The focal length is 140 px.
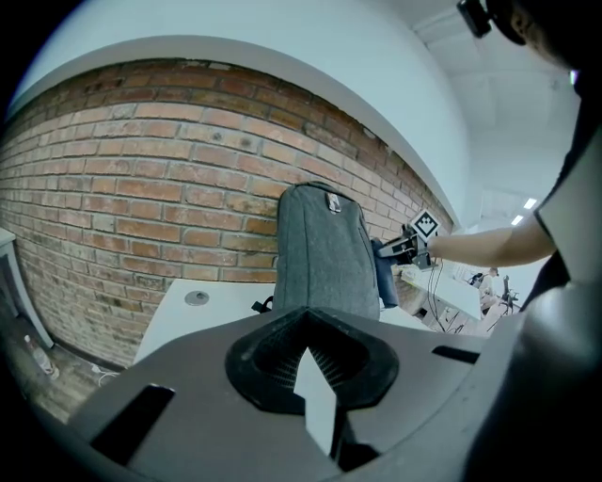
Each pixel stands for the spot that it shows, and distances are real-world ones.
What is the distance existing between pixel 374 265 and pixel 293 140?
451mm

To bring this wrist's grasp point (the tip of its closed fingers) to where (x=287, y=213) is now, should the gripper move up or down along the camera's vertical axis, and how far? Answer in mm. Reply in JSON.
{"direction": "up", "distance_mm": 115}

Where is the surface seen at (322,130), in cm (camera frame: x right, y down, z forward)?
(6.3, -38.3, 42.3)

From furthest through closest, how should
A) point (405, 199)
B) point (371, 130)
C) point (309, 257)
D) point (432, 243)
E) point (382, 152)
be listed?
point (405, 199), point (382, 152), point (371, 130), point (432, 243), point (309, 257)

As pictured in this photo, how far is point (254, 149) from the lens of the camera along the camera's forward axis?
36.3 centimetres

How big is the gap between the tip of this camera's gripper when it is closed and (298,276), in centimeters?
15.2

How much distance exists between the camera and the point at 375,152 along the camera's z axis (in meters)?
0.543

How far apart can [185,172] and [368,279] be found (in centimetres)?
55.3

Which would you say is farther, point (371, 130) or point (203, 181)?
point (371, 130)

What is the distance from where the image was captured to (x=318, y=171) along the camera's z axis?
465 mm

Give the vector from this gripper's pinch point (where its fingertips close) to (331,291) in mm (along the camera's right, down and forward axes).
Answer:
(45, 48, 153)

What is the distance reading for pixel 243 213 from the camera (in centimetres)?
40.2

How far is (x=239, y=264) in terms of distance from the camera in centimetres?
43.6

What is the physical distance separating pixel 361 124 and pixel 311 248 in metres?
0.577

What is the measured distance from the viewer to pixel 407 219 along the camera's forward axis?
79.0 cm

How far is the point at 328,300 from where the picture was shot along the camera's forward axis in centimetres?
25.4

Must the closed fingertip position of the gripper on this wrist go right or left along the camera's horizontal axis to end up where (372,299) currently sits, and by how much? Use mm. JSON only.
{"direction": "right", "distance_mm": 161}

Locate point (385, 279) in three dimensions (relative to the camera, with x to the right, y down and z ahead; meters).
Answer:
(0.235, 0.116, 0.371)

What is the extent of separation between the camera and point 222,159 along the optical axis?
33.6 cm

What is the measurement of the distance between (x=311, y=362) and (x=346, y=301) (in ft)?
0.483

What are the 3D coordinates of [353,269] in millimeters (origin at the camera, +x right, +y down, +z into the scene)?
(110, 68, 304)

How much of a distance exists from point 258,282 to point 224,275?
12.0 centimetres

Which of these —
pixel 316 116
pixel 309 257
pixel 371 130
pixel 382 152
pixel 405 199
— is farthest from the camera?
pixel 405 199

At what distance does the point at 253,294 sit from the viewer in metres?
0.414

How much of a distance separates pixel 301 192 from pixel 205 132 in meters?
0.329

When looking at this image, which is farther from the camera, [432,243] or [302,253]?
[432,243]

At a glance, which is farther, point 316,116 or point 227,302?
point 316,116
